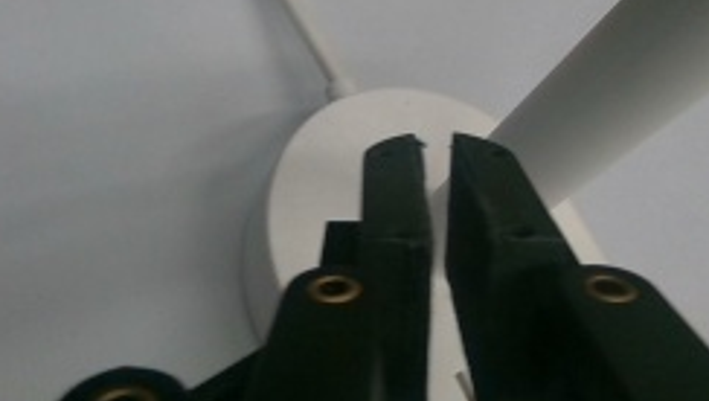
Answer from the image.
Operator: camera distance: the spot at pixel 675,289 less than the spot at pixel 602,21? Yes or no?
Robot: No
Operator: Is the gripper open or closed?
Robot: It is nearly closed, with just a narrow gap between its fingers.
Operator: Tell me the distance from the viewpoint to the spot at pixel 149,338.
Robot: Approximately 0.165 m.
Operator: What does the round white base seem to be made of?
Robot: It looks like smooth white plastic.
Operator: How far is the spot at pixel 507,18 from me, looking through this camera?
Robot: About 0.274 m.
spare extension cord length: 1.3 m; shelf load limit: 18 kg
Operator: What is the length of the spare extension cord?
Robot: 1.3 m
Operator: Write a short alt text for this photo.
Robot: Dark gripper fingers in front of a round white base with a thick white post and a thin cable.
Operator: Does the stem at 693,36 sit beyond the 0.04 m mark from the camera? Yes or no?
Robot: Yes
